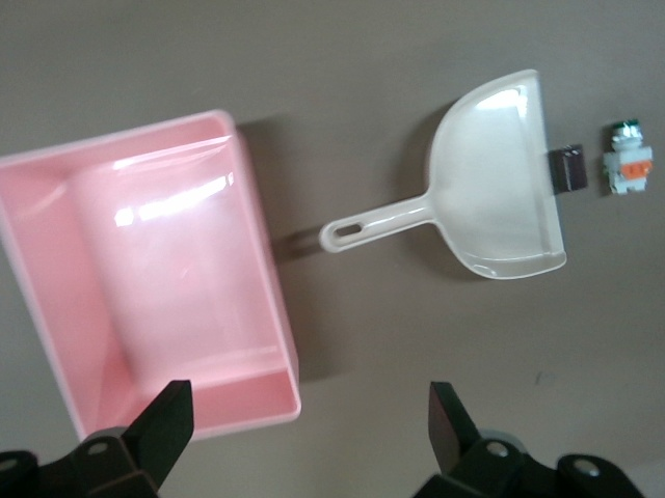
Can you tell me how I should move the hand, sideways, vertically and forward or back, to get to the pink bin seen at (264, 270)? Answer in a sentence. Head 6.1 centimetres left, 2.4 centimetres up and 24.2 centimetres forward.
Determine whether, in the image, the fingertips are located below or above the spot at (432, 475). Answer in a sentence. In the image, the fingertips are above the spot at (432, 475).
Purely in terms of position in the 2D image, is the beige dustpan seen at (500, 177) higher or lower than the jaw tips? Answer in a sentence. The beige dustpan seen at (500, 177) is higher in the 2D image.
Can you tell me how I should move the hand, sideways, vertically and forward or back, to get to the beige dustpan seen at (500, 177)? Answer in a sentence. Head 20.8 centimetres right, 12.5 centimetres up and 33.2 centimetres forward.
